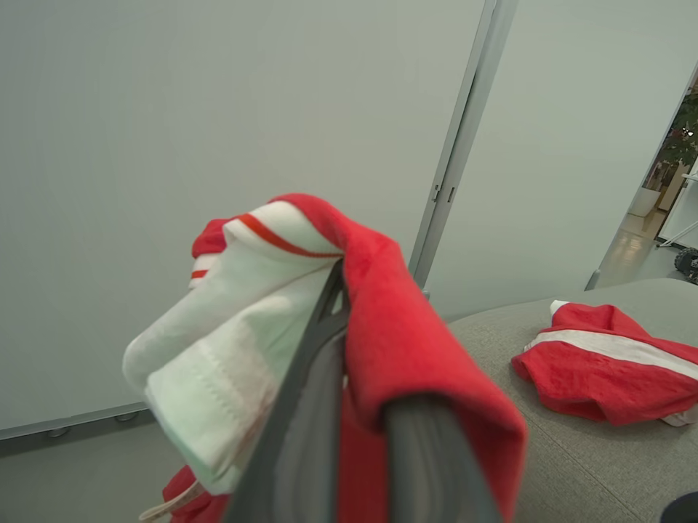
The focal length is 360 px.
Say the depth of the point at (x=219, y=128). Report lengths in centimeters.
47 centimeters.
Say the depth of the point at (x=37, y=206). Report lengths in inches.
16 inches.
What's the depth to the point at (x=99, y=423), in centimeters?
63 centimeters.
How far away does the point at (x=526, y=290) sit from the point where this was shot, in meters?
1.14 meters.
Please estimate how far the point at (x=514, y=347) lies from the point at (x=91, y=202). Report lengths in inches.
23 inches.
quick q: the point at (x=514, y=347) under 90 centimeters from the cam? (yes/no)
Yes.
